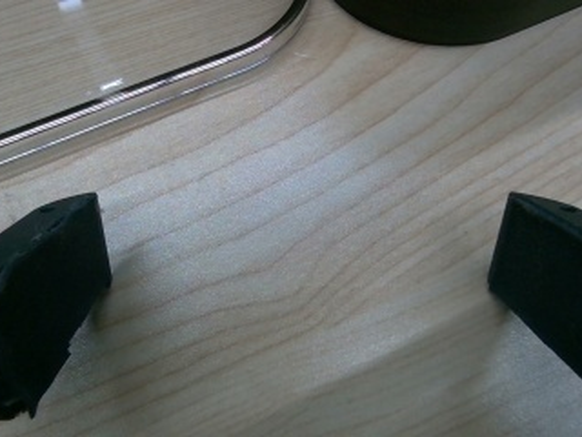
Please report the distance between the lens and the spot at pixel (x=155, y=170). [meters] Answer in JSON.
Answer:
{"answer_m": 0.108}
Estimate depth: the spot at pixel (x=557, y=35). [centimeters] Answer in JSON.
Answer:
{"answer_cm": 13.7}
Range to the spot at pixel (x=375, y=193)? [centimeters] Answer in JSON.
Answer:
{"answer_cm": 10.9}
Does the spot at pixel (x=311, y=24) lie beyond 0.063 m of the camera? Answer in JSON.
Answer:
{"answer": true}
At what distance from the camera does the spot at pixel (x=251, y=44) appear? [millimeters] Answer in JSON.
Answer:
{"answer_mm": 118}
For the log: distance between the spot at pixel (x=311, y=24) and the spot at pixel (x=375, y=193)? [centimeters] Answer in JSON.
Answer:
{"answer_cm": 6.4}
